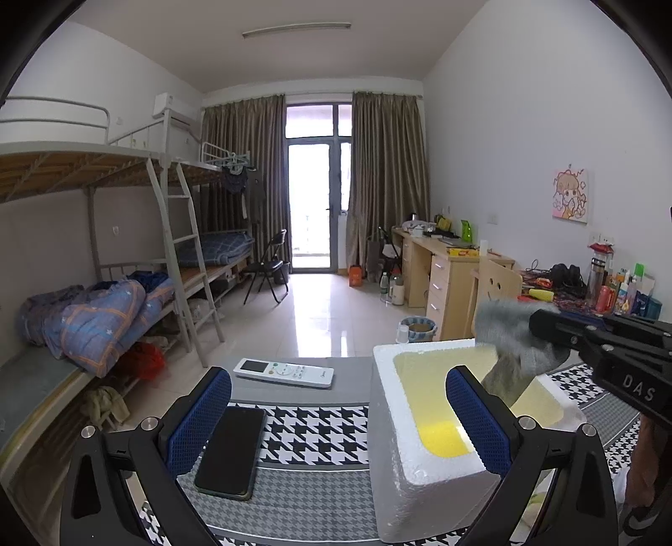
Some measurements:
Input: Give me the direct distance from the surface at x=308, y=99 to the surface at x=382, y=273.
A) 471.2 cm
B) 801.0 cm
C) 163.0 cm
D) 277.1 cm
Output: D
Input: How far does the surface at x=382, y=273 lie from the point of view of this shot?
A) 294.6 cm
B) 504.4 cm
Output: A
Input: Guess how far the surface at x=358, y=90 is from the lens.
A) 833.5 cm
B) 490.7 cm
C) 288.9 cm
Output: C
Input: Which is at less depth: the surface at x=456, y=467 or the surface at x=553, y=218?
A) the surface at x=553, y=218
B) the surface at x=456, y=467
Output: B
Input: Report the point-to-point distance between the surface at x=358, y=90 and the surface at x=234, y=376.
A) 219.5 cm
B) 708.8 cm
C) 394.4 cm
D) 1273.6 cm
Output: C
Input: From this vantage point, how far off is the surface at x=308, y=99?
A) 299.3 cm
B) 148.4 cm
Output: A
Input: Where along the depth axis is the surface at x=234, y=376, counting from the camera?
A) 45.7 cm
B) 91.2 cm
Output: A
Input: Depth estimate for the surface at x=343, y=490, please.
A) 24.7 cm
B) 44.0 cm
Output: A
